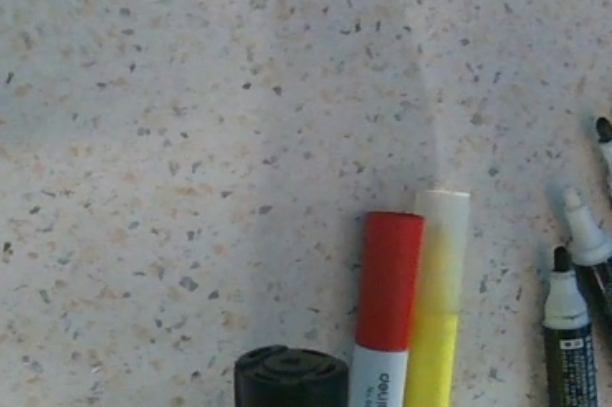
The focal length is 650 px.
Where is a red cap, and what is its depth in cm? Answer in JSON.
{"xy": [391, 237], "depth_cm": 17.4}
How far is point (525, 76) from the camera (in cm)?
19.9
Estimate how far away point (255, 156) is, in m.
0.169
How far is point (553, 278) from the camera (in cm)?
21.1
